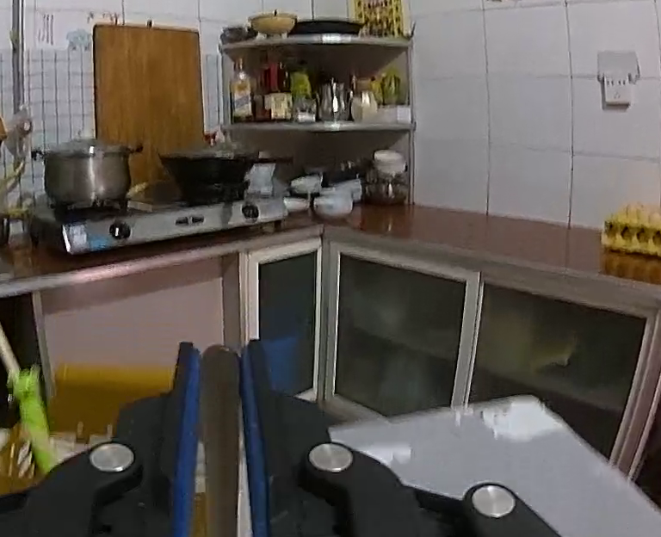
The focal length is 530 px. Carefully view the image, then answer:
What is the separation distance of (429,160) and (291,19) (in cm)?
75.9

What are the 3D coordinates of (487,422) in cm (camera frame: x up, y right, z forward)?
(-17.6, 18.4, 57.3)

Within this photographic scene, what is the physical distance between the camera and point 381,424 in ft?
1.860

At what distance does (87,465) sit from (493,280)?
1325 mm

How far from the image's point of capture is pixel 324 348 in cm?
177.6

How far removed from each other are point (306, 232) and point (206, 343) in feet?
1.495

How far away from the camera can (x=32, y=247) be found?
4.255 ft

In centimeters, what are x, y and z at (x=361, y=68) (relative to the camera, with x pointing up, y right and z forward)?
(80.3, 14.9, 205.7)

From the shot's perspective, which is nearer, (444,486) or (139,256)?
(444,486)

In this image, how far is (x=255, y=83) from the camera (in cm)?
198.6

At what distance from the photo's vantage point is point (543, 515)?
421 mm

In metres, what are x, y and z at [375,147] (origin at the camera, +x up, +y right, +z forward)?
(0.491, 0.195, 2.152)

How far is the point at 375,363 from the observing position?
1.689 m

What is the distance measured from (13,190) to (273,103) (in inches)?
39.61

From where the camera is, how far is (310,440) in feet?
0.286

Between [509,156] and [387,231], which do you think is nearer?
[387,231]

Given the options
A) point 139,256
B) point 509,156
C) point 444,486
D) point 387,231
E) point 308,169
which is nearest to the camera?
point 444,486

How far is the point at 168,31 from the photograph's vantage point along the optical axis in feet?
5.692

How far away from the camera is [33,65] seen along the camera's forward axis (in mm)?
1415

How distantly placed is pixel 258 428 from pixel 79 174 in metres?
1.366

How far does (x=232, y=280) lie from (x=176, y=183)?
380 millimetres

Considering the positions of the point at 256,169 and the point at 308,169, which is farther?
the point at 308,169

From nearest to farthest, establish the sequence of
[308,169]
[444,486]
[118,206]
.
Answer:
[444,486] → [118,206] → [308,169]
